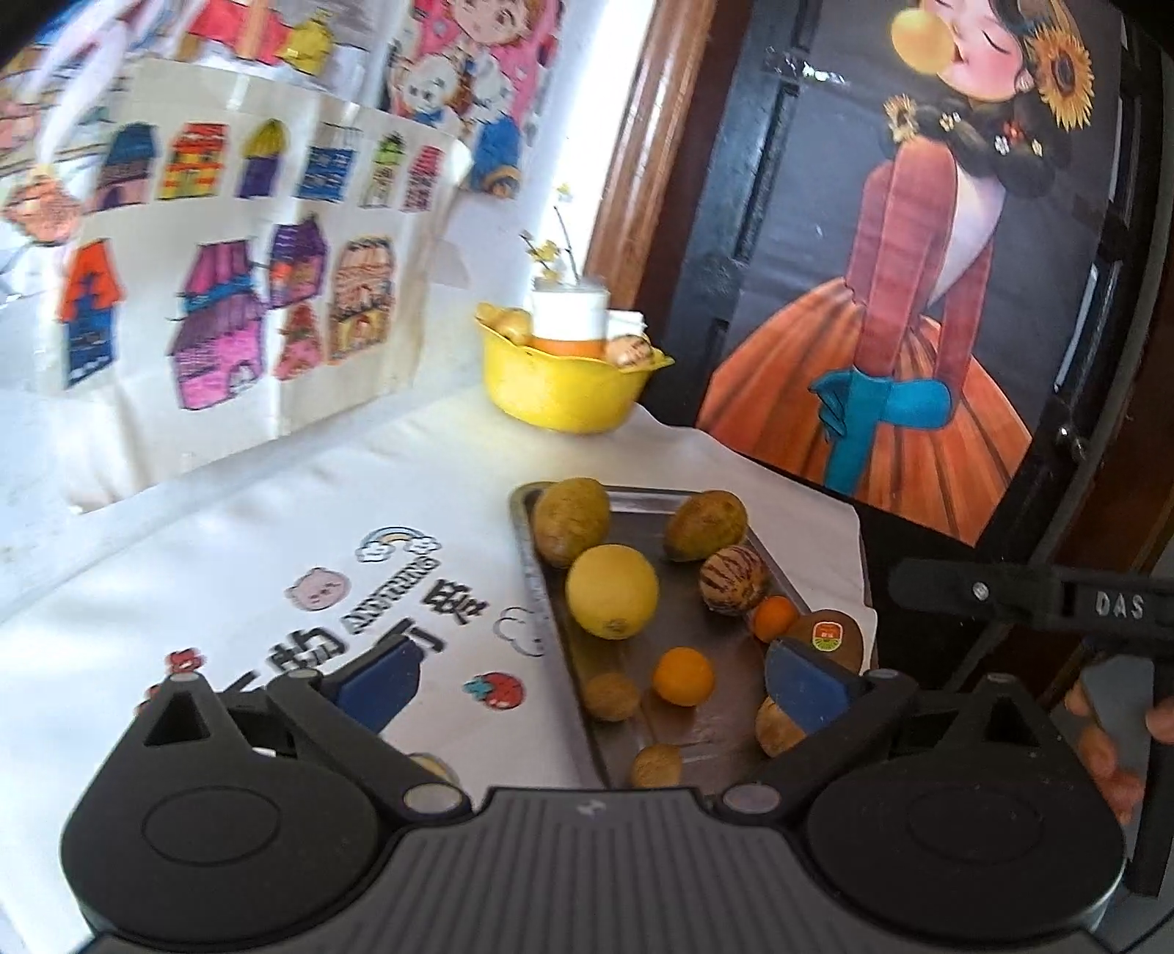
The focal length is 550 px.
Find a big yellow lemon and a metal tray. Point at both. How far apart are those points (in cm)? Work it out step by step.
Big yellow lemon: pixel (613, 591), depth ≈ 31.1 cm
Metal tray: pixel (715, 733), depth ≈ 28.7 cm
Gap in the image plane ≈ 10.0 cm
Depth gap = 31.1 - 28.7 = 2.4 cm
Distance = sqrt(gap in the image plane^2 + depth gap^2) = sqrt(10.0^2 + 2.4^2) = 10.3 cm
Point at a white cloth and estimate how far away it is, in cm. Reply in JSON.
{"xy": [205, 584], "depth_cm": 27.2}
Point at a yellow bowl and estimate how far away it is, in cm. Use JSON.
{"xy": [577, 395], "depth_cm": 53.4}
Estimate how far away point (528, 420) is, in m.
0.564
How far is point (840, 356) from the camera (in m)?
0.801
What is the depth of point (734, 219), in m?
0.752
